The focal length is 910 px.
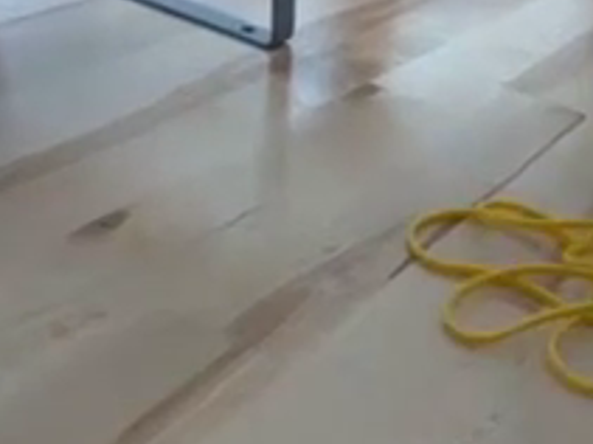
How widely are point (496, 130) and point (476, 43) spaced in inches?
4.01

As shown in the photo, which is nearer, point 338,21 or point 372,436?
point 372,436

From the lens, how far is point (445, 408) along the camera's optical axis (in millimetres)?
230

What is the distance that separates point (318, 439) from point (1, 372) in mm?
79

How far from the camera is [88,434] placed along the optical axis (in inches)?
8.66

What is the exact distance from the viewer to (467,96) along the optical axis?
1.336ft

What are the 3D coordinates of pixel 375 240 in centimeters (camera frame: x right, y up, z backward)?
(2.7, -0.6, -30.0)

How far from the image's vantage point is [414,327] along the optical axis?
0.852 feet

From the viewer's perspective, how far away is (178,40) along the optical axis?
0.43m

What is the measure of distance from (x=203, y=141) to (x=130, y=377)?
13.3cm

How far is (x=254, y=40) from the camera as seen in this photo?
0.44 m

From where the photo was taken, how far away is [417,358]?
9.77 inches

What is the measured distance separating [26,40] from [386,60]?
0.15 m

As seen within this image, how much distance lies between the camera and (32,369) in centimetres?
23.9

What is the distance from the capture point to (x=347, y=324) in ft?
0.85

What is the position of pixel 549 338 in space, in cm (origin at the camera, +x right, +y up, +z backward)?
(7.4, -3.4, -25.7)

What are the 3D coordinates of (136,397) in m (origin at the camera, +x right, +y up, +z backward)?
(-0.038, -0.043, -0.232)

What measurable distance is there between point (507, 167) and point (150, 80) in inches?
5.88

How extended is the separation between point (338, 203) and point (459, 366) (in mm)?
92
